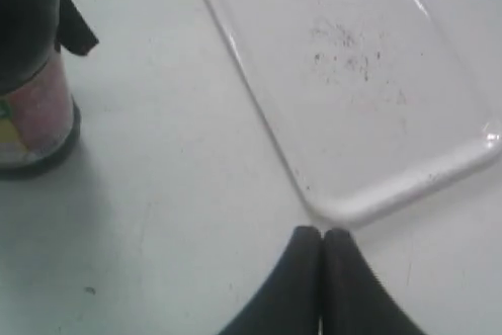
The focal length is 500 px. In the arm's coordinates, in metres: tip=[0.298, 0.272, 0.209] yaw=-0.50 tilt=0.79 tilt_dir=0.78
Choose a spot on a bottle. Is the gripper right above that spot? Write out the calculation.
Bottle: pixel (38, 113)
Going straight down, the gripper lands at: (216, 314)
Gap right in the image ≈ -0.094 m
Gap up in the image ≈ 0.075 m
Image right, in the arm's axes = (cos(yaw), sin(yaw)) = (cos(-0.50), sin(-0.50)) = (0.878, -0.479)
Image up, in the arm's axes = (-sin(yaw), cos(yaw)) = (0.479, 0.878)
Move = gap right × image right + gap up × image up = -0.094 × (0.878, -0.479) + 0.075 × (0.479, 0.878) = (-0.047, 0.111) m
New position = tip + move = (0.298, 0.272) + (-0.047, 0.111) = (0.251, 0.383) m
Length of the move = √((-0.047)² + 0.111²) = 0.121 m
Lined up (within 0.02 m)? 0.121 ≥ 0.02, so no
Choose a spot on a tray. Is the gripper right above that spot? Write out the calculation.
Tray: pixel (377, 113)
Going straight down, the gripper lands at: (216, 314)
Gap right in the image ≈ 0.110 m
Gap up in the image ≈ 0.150 m
Image right, in the arm's axes = (cos(yaw), sin(yaw)) = (cos(-0.50), sin(-0.50)) = (0.878, -0.479)
Image up, in the arm's axes = (-sin(yaw), cos(yaw)) = (0.479, 0.878)
Move = gap right × image right + gap up × image up = 0.110 × (0.878, -0.479) + 0.150 × (0.479, 0.878) = (0.168, 0.079) m
New position = tip + move = (0.298, 0.272) + (0.168, 0.079) = (0.466, 0.351) m
Length of the move = √(0.168² + 0.079²) = 0.186 m
Lined up (within 0.02 m)? 0.186 ≥ 0.02, so no
